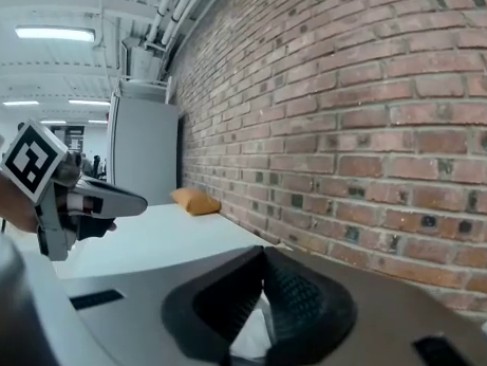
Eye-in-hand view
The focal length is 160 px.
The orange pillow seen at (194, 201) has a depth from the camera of 74.2 cm.
